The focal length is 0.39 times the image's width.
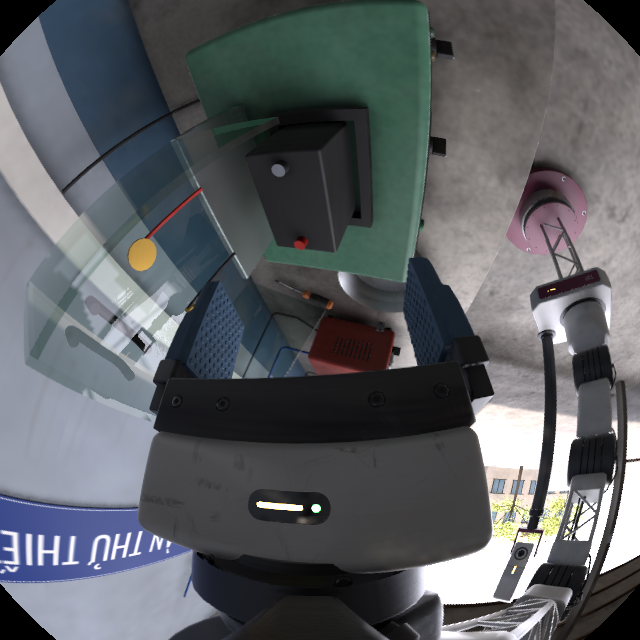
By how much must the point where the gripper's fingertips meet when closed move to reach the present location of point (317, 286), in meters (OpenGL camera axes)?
(-0.005, 0.090, -0.631)

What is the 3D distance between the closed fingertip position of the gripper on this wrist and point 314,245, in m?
0.132

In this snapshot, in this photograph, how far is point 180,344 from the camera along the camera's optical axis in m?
0.094

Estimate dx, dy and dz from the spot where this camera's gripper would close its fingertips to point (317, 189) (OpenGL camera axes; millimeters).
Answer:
(0, 94, -56)

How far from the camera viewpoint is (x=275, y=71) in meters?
0.155

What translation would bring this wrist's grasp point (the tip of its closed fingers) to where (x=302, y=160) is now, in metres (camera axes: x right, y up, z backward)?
(-0.011, 0.110, -0.035)

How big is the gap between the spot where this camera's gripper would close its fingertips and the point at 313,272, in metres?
0.591

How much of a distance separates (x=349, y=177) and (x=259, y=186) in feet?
0.322

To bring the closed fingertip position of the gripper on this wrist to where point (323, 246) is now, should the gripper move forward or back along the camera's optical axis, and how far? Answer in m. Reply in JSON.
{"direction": "forward", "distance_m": 0.113}

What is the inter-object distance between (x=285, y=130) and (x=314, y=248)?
0.427 feet

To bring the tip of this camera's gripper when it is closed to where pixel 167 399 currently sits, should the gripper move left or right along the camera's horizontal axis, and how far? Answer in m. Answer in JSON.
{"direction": "left", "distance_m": 0.048}

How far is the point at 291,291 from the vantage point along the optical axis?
0.837 metres

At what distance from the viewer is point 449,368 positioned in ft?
0.206

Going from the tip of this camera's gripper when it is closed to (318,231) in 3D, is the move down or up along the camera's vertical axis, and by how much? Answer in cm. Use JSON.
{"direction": "up", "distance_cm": 7.1}

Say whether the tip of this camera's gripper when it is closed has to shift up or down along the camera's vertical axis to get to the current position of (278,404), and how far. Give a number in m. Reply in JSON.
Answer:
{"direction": "down", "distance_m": 0.036}

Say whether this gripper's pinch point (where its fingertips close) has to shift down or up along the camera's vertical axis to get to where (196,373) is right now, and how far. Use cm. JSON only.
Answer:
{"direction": "down", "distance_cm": 3.5}

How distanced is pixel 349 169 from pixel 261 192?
9.7 cm

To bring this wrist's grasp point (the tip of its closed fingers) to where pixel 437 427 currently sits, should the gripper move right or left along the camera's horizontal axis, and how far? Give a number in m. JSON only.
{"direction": "right", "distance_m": 0.031}

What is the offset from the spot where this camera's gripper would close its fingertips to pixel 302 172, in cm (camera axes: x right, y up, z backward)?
(-1.2, 10.5, -4.5)

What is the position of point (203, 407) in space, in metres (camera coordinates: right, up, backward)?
(-0.035, -0.026, -0.066)
